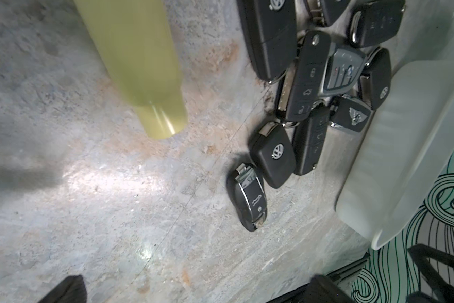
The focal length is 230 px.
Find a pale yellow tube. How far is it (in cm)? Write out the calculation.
Pixel: (126, 29)
Endpoints: (96, 48), (166, 15)
Size in pixels = sqrt((166 - 96)^2 + (48 - 15)^2) = 77 px
Real size: about 3.0 cm
Depth = focal length * real size / size in pixels = 230 * 3.0 / 77 = 9.0 cm
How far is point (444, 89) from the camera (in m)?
0.238
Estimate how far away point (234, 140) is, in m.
0.179
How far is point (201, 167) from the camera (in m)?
0.171
